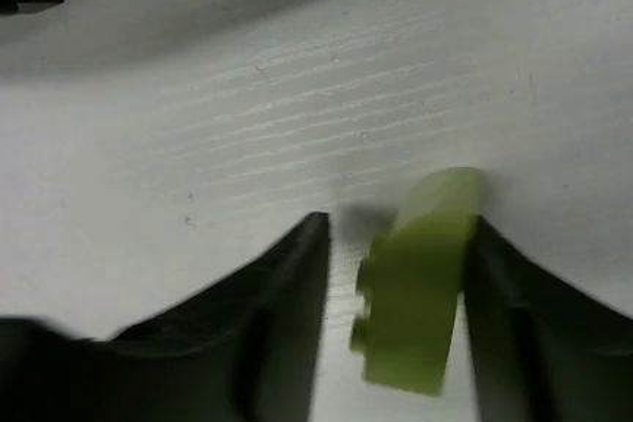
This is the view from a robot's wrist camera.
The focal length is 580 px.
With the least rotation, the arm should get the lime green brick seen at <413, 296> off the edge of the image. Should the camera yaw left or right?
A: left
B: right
A
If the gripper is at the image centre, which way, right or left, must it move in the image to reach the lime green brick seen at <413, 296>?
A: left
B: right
B
